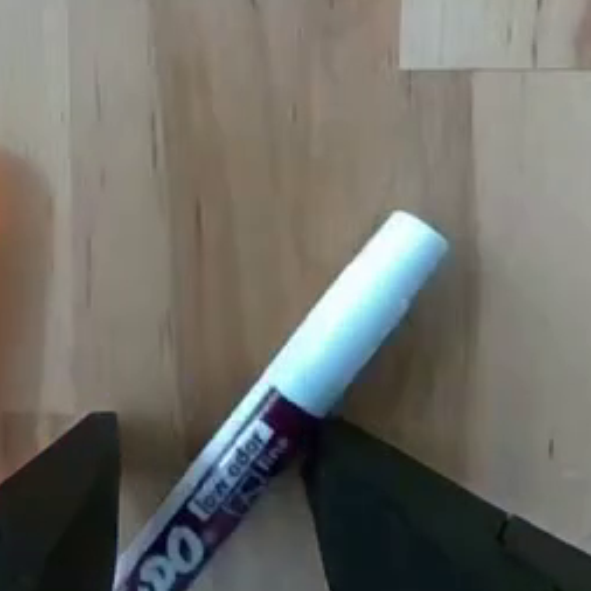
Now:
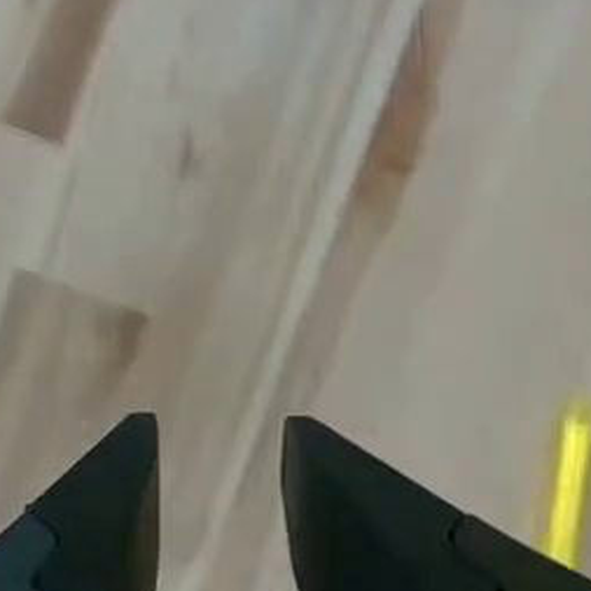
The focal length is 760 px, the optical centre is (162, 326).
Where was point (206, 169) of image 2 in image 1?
out of view
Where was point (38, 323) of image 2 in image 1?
out of view
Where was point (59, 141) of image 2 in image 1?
out of view
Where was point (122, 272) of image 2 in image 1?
out of view
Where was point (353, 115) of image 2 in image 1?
out of view
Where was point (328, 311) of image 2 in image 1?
out of view
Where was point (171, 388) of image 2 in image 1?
out of view
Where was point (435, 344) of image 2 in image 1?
out of view
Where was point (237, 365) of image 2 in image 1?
out of view
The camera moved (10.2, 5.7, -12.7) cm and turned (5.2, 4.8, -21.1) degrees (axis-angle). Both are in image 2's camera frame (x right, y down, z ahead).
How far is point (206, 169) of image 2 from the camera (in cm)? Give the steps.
Same point in image 1: out of view, so can't triangulate
Depth by eye ≈ 23.4 cm
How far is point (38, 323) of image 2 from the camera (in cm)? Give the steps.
Same point in image 1: out of view, so can't triangulate
Depth by eye ≈ 23.5 cm
